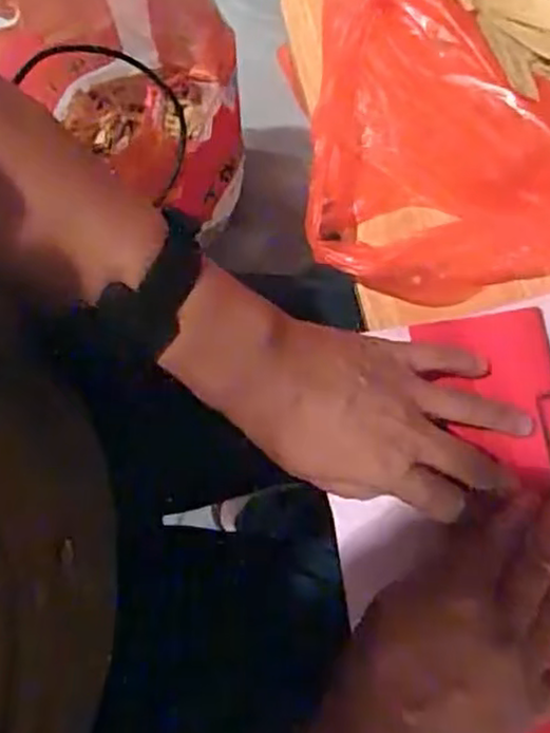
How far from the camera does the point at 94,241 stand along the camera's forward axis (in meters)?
0.311

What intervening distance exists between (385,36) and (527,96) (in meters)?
0.097

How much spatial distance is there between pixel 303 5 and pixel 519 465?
31.4cm

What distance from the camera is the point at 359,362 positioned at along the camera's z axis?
38.5cm

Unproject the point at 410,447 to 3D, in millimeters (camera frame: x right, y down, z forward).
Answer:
(68, 36, 385)

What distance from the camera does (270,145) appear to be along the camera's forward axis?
0.986m

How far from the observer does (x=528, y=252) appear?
43.0 cm

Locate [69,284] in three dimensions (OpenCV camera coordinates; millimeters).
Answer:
(-89, -37, 316)

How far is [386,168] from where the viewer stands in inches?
17.95

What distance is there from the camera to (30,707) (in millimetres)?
325

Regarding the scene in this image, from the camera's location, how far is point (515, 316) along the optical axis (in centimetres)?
42.9

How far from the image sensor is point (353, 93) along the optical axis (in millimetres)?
449

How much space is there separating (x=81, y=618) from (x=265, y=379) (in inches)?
4.97

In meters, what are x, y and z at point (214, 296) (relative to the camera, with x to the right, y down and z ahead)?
(-0.028, -0.035, 0.343)

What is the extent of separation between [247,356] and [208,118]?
0.290m

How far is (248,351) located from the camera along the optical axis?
35.5 centimetres

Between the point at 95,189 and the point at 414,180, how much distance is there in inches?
8.64

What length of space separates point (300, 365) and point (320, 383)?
0.014 m
